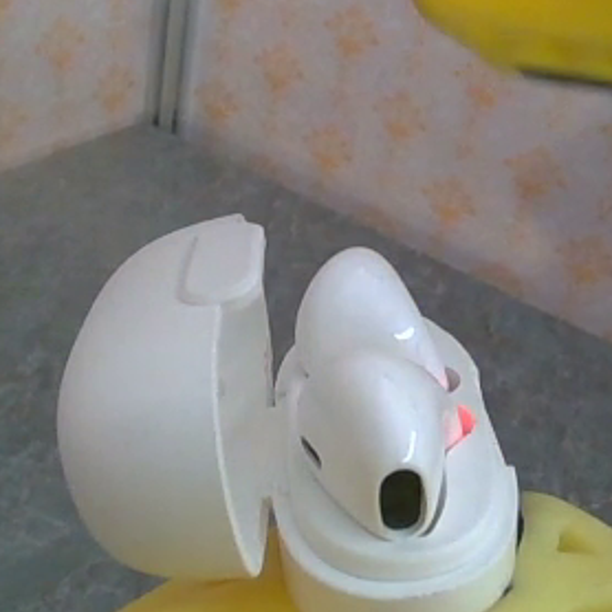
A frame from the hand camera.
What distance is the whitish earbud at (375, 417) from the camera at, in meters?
I'd estimate 0.066m.
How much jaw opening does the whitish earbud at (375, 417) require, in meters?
0.012m or so.
